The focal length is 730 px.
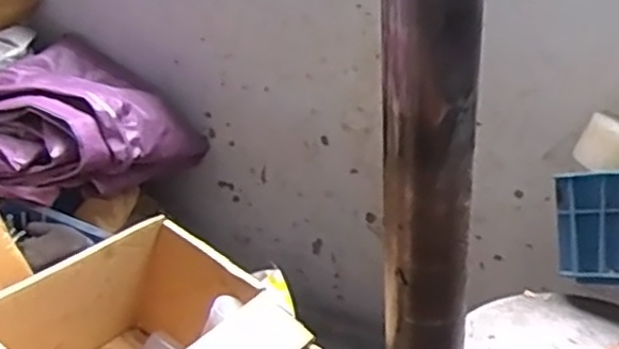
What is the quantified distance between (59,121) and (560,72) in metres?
0.797

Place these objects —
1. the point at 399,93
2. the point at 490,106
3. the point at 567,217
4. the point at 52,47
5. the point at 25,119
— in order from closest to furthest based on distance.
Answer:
the point at 399,93 → the point at 567,217 → the point at 490,106 → the point at 25,119 → the point at 52,47

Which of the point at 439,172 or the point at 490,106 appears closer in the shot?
the point at 439,172

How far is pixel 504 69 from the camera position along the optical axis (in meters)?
1.098

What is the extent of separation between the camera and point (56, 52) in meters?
1.458

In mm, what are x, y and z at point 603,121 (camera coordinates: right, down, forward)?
(368, -66, 939)

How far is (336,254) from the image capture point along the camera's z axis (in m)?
1.447

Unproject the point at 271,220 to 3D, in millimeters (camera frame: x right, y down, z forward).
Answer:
(-79, 95, 1490)

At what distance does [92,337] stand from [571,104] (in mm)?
757

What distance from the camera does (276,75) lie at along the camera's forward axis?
52.33 inches

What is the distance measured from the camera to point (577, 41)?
1.034 m

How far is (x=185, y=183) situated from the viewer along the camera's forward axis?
5.038 ft

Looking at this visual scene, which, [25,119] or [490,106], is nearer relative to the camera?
[490,106]

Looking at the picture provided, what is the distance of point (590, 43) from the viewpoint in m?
1.026

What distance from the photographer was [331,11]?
3.983 feet

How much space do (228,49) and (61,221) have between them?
17.23 inches

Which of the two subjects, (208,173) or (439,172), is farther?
(208,173)

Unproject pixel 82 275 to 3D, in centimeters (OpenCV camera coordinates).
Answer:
(-28.4, 12.7, 89.2)

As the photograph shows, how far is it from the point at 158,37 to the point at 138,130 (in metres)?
0.245

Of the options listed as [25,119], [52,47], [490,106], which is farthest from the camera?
[52,47]

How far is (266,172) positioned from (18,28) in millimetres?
618

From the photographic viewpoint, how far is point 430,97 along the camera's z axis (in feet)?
1.572

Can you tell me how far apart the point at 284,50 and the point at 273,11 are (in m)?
0.070
